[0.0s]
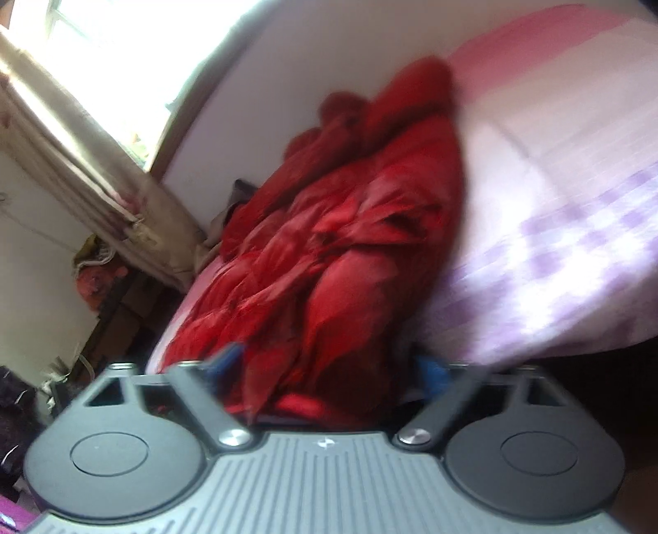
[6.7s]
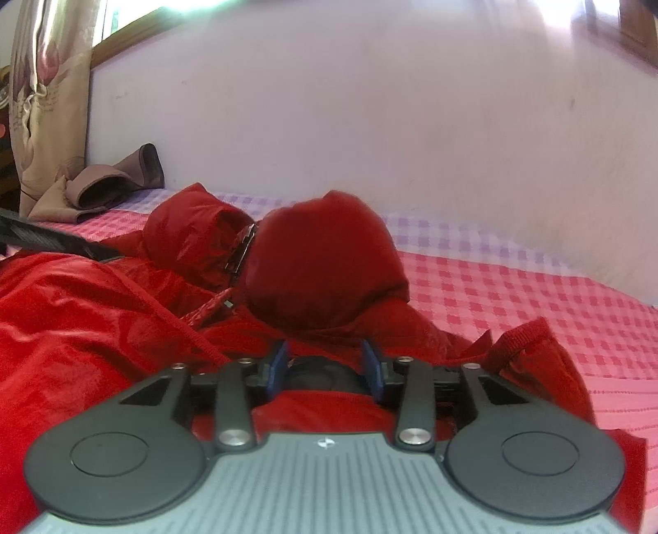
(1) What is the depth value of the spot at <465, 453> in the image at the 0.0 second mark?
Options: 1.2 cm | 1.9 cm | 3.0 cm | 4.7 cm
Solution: 4.7 cm
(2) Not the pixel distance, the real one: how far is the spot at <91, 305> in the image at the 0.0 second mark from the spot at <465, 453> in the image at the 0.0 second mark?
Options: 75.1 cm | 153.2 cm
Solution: 153.2 cm
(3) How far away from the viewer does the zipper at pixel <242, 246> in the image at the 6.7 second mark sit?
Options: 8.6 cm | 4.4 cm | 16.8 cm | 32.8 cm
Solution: 16.8 cm
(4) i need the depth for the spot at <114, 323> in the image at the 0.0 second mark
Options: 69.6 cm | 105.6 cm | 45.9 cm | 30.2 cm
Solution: 105.6 cm
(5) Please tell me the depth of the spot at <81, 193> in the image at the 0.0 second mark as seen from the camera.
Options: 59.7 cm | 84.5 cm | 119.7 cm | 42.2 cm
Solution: 84.5 cm
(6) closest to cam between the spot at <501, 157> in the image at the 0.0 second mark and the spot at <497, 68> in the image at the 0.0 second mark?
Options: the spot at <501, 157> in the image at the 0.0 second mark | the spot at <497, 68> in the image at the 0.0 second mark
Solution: the spot at <501, 157> in the image at the 0.0 second mark
